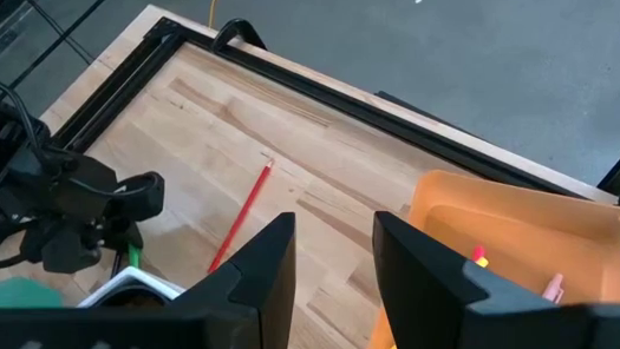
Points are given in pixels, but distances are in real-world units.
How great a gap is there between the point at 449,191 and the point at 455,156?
0.051 meters

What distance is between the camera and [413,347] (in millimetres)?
79

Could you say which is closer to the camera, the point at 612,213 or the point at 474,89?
the point at 612,213

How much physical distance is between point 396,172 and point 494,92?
3.722 ft

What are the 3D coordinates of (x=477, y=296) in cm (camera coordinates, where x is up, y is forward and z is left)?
(-2.0, 6.2, -2.7)

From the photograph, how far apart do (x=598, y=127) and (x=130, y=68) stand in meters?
1.389

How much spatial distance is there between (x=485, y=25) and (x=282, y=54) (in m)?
0.892

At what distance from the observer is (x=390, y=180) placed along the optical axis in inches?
18.68

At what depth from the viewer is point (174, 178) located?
577mm

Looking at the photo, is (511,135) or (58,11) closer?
(511,135)

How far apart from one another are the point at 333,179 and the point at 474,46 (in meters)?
1.310

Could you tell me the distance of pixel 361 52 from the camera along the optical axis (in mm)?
1677

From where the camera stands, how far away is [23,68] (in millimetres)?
2578

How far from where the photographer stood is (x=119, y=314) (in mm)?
35

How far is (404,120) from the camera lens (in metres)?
0.492

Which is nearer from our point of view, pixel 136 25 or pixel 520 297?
pixel 520 297

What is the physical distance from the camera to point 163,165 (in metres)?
0.596

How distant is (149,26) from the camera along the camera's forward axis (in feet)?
2.530

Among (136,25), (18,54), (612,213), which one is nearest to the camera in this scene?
(612,213)

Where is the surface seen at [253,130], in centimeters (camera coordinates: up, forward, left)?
(6.7, 57.3, 8.5)

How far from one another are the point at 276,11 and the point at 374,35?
596mm

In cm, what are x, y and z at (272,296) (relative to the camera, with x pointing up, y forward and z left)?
(-2.1, 6.6, 0.6)

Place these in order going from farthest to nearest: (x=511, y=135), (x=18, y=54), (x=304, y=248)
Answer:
1. (x=18, y=54)
2. (x=511, y=135)
3. (x=304, y=248)
